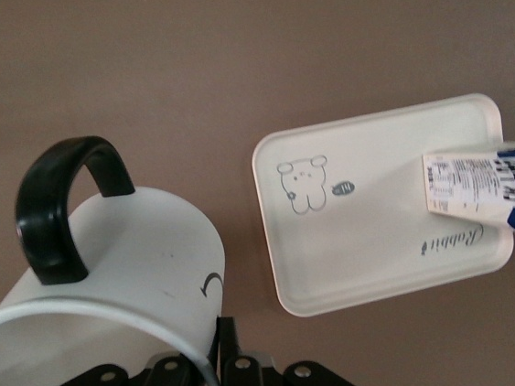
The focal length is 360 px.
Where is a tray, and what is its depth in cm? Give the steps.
Location: (354, 236)
Endpoints: (371, 115), (405, 291)
Size in the image = √((405 - 371)² + (291 - 115)²) = 179 px
Physical size ≈ 22.2 cm
Depth = focal length · physical size / size in the image = 360 · 22.2 / 179 = 44.6 cm
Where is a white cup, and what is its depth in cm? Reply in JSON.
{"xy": [146, 302], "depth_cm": 11.4}
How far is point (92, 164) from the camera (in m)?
0.147
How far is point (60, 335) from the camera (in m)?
0.163
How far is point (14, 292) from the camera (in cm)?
11.5
